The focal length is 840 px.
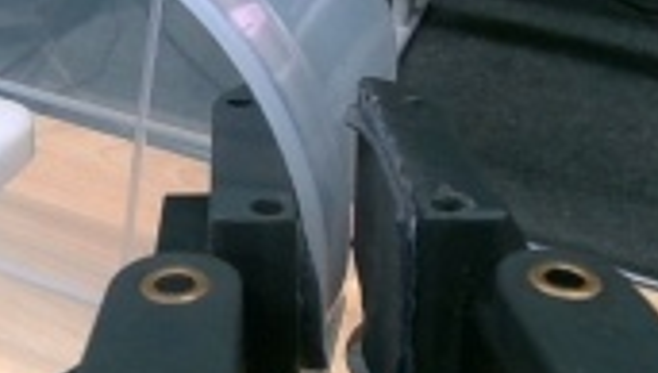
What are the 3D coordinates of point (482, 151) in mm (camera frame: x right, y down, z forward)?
(265, -64, 1496)

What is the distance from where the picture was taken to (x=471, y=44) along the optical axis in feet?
5.67

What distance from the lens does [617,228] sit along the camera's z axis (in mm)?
1390

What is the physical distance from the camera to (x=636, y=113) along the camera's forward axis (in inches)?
63.51

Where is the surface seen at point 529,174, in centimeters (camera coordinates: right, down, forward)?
(33.6, -2.3, 146.4)

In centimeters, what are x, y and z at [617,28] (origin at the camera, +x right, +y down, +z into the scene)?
(61.4, -34.1, 182.3)

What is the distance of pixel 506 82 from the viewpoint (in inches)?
64.73

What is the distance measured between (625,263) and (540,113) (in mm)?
359

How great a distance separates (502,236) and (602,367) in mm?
18

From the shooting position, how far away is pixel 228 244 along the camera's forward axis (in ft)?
0.25

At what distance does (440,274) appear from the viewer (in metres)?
0.08

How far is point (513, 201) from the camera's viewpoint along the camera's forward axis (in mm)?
1414

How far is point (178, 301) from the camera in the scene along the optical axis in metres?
0.07

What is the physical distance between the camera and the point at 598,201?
4.686ft
